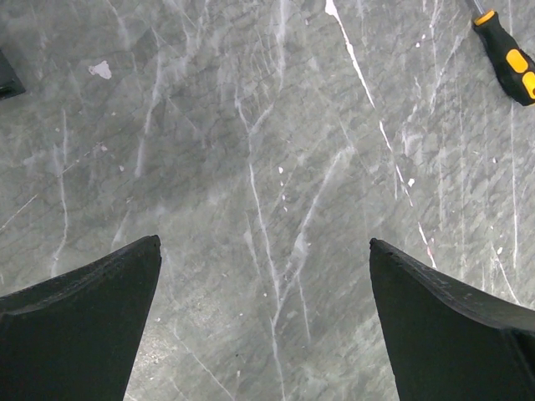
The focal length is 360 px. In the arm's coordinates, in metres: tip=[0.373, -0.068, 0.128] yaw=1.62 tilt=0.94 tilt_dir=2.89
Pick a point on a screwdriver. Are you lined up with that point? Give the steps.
Screwdriver: pixel (517, 70)
Going straight down, the gripper lands at: (208, 225)
Offset right in the image ≈ 0.283 m
Offset up in the image ≈ 0.145 m
Image right, in the arm's axes = (cos(yaw), sin(yaw)) = (cos(1.62), sin(1.62)) = (-0.049, 0.999)
Image up, in the arm's axes = (-sin(yaw), cos(yaw)) = (-0.999, -0.049)
Move = offset right × image right + offset up × image up = 0.283 × (-0.049, 0.999) + 0.145 × (-0.999, -0.049) = (-0.159, 0.276) m
Goal = tip + move = (0.373, -0.068) + (-0.159, 0.276) = (0.214, 0.208) m
Distance to move = √((-0.159)² + 0.276²) = 0.319 m
Lined up (within 0.02 m)? 0.319 ≥ 0.02, so no
